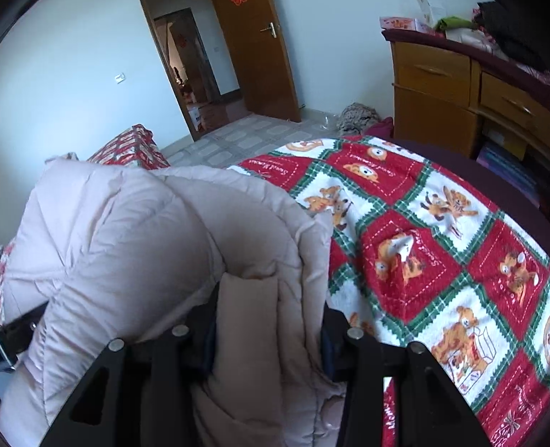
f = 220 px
> Work out how far pixel <276, 358> is from pixel <321, 293>. (Unit: cm)
around 3.6 centimeters
> Check: pixel <155, 352> nearer than 3 centimeters to camera? True or false?
false
> Tell me the distance from the camera to pixel <276, 358>. (Unit: cm)
around 7.9 centimeters
